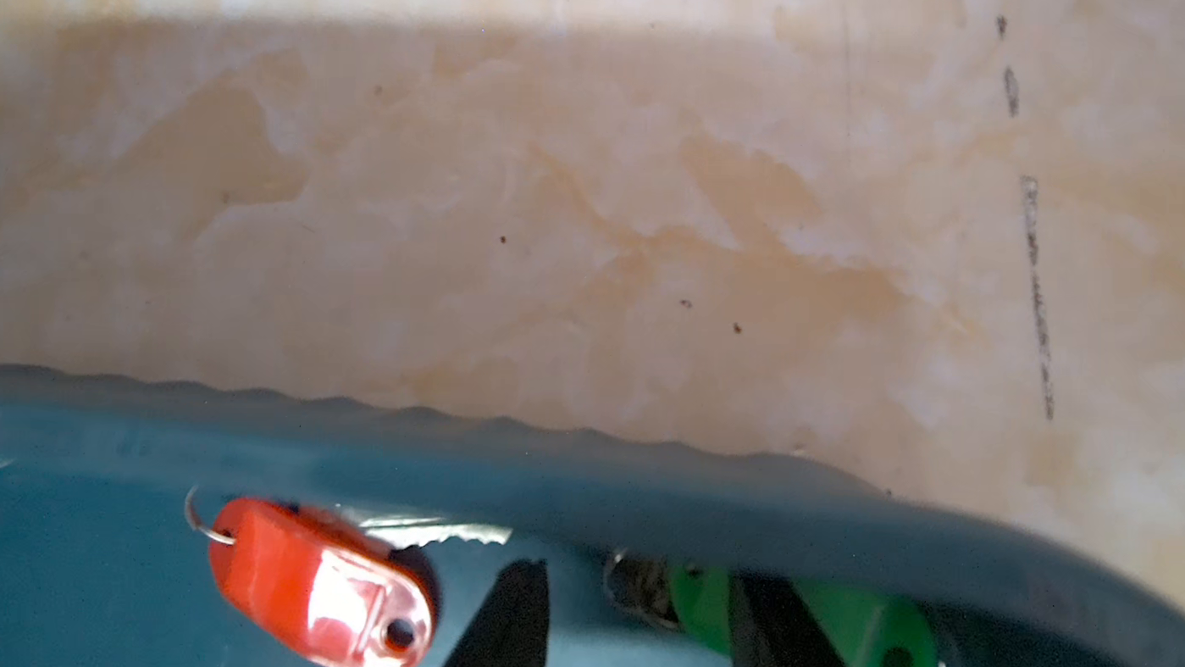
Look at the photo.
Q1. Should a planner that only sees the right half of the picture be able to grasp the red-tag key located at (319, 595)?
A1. no

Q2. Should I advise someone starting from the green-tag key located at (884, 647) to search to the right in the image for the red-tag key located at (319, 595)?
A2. no

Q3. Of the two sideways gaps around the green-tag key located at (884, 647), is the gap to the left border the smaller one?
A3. no

